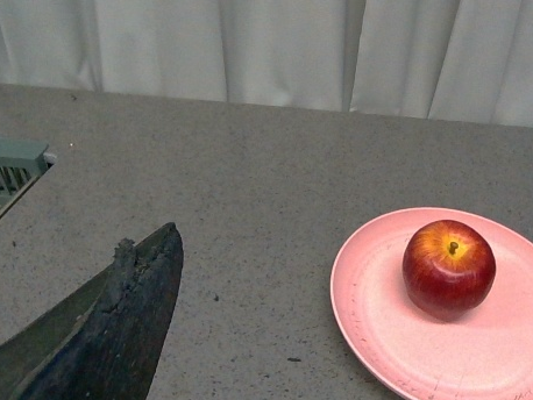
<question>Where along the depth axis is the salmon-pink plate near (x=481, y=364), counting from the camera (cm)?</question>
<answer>37.9 centimetres</answer>
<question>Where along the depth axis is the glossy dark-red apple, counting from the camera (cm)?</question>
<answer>38.1 centimetres</answer>
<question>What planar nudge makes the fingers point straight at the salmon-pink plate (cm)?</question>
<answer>right by 11.5 centimetres; down by 27.1 centimetres</answer>
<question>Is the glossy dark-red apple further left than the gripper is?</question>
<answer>nope</answer>
